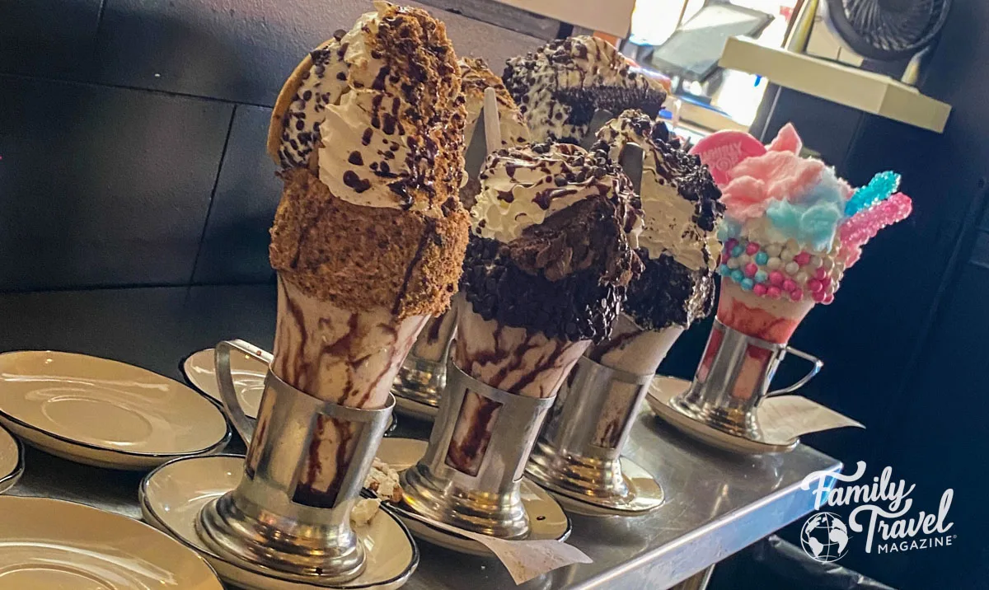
[request] What's the distance from my viewpoint to the surface at x=176, y=494? Roughly is fine.
[reply] Approx. 32 in
[request] Compare the depth of the metal glass holder @ x=278, y=489 and the chocolate milkshake @ x=662, y=255. Which is farther?
[reply] The chocolate milkshake
[request] Where along the depth axis is the whipped cream topping @ x=546, y=189, counting from the camera? Roughly is fine.
[reply] Approx. 33 in
